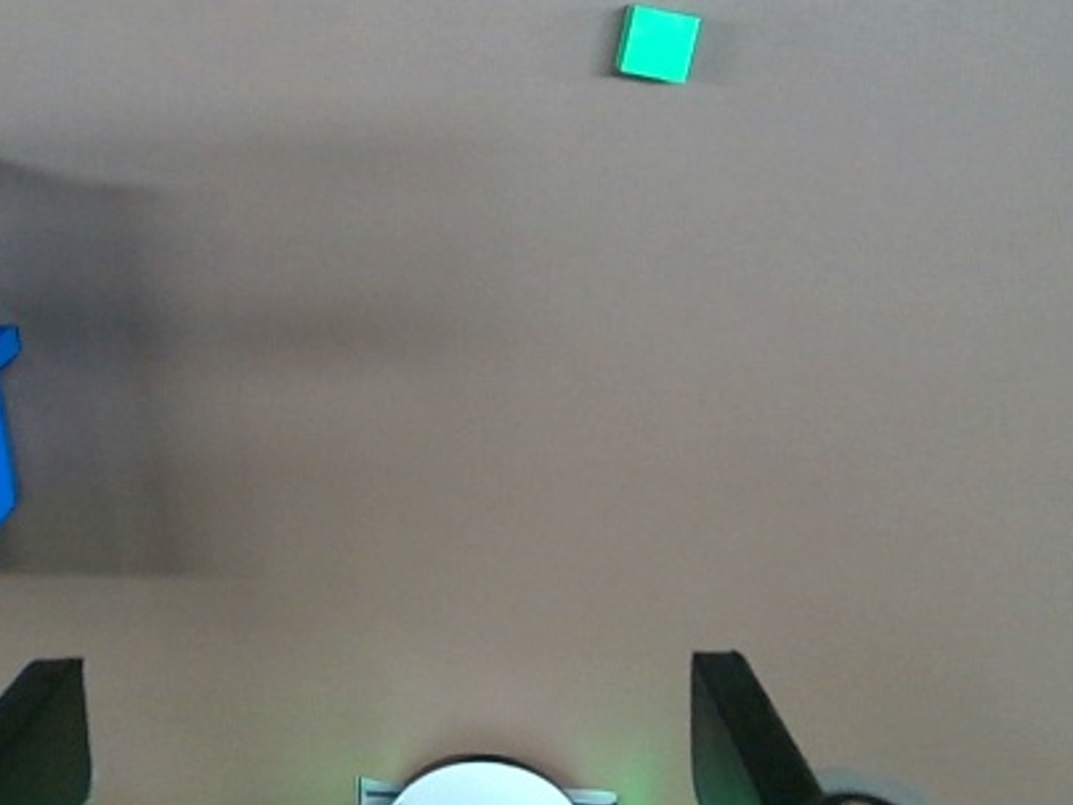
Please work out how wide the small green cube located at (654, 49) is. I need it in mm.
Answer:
39 millimeters
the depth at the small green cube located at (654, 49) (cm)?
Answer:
54.5 centimeters
